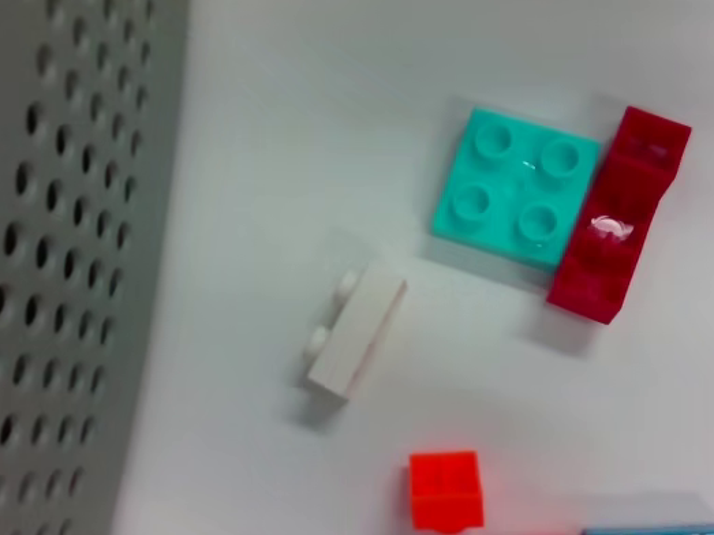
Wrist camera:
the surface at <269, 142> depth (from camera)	0.216 m
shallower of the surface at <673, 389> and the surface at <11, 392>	The surface at <11, 392>
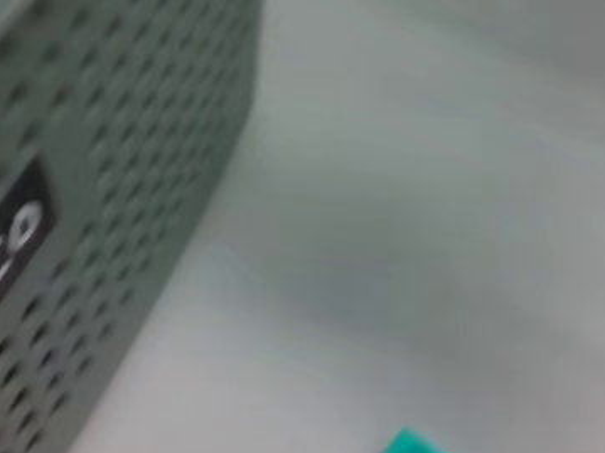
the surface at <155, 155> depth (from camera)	0.235 m
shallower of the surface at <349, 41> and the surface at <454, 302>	The surface at <454, 302>
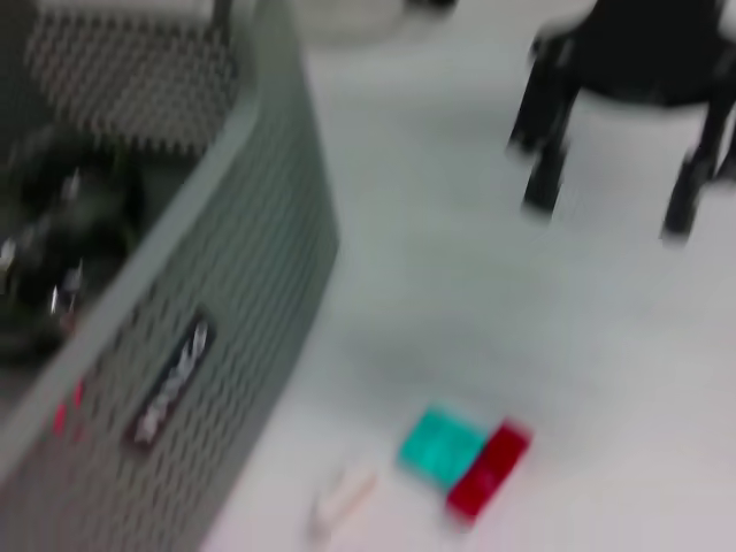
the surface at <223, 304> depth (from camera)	0.271 m
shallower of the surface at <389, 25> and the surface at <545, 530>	The surface at <545, 530>
